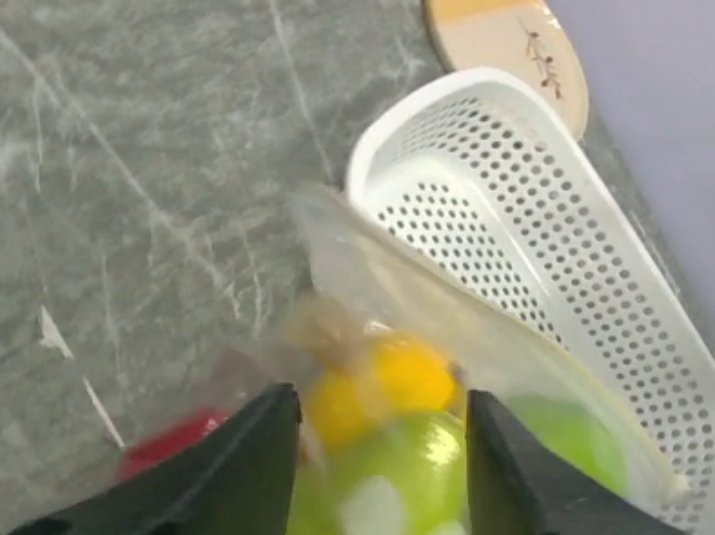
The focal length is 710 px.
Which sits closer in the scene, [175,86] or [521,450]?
[521,450]

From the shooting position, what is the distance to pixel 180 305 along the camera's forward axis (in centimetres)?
38.1

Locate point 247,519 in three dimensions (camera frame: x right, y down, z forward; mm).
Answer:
(-16, 37, 103)

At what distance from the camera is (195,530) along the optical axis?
79 millimetres

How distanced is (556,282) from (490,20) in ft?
0.853

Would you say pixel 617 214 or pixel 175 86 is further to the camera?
pixel 617 214

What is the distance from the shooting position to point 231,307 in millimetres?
398

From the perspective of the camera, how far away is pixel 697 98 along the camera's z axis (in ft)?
2.351

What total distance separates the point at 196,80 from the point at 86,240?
0.433 feet

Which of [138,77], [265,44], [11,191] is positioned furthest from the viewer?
[265,44]

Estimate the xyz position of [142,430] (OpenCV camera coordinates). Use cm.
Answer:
(-10.3, 7.9, 34.4)

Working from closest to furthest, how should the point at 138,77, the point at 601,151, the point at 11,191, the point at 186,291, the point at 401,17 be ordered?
1. the point at 11,191
2. the point at 186,291
3. the point at 138,77
4. the point at 401,17
5. the point at 601,151

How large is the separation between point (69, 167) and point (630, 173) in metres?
0.616

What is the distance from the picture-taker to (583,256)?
0.538 m

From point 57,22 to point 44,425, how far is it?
0.717 ft

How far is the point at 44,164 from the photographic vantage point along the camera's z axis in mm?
367

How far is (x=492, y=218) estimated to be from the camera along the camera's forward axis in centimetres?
55.4

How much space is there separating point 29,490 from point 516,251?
0.381 meters

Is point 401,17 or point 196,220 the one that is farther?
point 401,17

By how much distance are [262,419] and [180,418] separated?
9.96 inches

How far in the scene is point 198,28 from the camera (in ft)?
1.508

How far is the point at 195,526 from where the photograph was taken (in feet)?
0.261

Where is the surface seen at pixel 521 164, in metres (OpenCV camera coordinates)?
(0.123, -0.077, 0.531)
